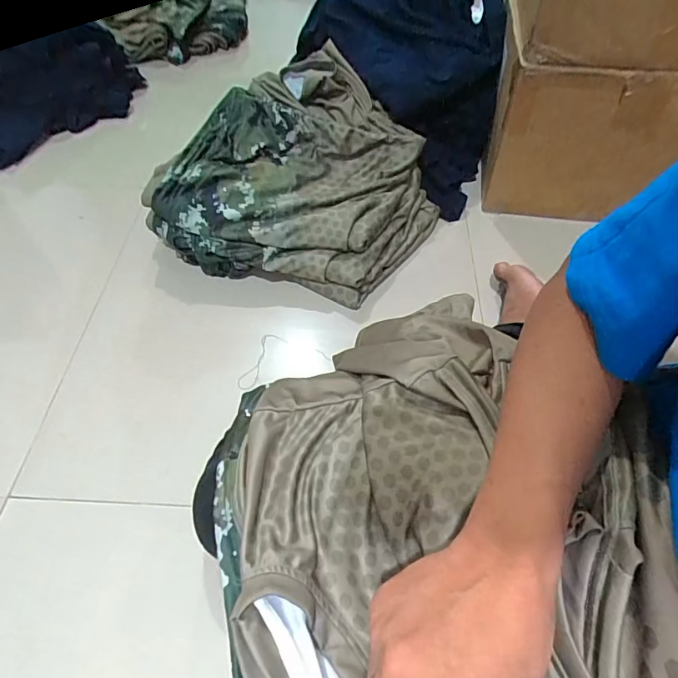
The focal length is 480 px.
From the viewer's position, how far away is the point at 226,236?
0.696m

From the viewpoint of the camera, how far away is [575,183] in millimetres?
816

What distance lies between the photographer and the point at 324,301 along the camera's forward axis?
2.446 ft

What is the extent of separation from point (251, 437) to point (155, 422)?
0.771 ft

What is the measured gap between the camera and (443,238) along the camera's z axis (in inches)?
33.05

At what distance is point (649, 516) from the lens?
0.305 metres

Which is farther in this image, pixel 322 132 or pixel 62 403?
pixel 322 132

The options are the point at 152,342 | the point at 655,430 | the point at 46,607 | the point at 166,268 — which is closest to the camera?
the point at 655,430

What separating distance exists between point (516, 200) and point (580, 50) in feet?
0.752

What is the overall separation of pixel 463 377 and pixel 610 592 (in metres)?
0.185

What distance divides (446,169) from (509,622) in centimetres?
75.3

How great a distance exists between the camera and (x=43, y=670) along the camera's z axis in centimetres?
46.3

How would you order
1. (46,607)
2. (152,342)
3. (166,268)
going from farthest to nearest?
(166,268) > (152,342) > (46,607)

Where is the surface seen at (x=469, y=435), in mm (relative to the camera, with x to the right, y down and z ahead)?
(106, 79, 390)

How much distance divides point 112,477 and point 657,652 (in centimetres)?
54.8

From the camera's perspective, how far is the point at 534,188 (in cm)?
81.6

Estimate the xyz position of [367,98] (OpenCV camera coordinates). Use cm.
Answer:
(4.4, -37.1, 74.2)

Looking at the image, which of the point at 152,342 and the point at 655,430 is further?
the point at 152,342

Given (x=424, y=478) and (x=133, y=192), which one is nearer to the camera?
(x=424, y=478)

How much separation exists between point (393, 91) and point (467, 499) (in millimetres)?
620

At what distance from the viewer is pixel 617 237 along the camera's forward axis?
0.340m

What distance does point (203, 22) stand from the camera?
1.059 m

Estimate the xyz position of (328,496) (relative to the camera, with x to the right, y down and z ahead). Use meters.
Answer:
(-0.009, 0.135, 0.410)
